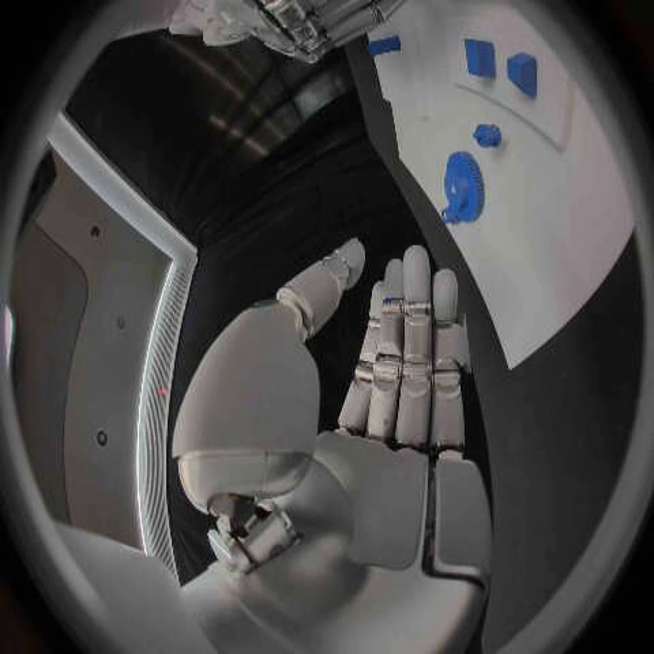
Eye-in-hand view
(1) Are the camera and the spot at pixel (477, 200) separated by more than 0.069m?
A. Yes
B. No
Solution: A.
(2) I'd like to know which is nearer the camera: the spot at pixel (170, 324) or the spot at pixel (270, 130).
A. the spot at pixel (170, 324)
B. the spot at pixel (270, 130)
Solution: B.
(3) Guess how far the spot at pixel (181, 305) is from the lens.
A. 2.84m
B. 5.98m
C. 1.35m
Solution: C.
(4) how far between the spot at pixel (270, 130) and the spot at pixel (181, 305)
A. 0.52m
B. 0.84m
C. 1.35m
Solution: C.
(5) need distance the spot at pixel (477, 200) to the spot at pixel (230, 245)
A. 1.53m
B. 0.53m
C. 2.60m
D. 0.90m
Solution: A.
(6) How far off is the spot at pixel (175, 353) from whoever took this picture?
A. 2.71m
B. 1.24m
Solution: B.
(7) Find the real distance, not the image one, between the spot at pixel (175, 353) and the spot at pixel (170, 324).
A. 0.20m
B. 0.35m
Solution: A.
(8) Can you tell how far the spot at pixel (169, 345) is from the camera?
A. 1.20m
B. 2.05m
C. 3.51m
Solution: A.
